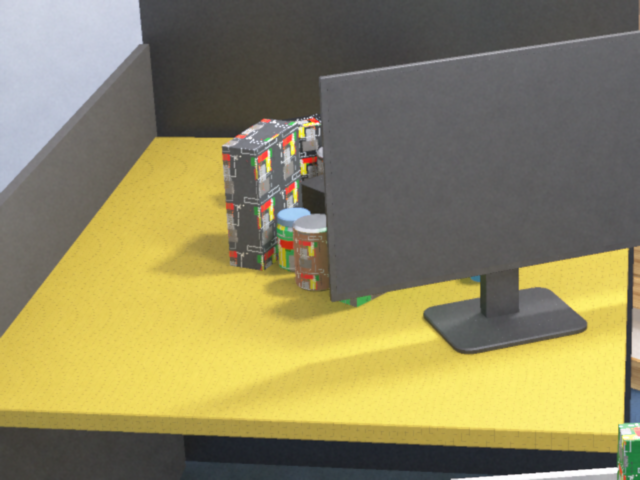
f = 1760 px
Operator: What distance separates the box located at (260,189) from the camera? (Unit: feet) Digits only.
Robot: 9.6
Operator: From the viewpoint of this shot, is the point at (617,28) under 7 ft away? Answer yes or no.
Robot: No.
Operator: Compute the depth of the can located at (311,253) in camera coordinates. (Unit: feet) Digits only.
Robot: 9.3
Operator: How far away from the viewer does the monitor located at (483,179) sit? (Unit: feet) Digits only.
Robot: 8.6
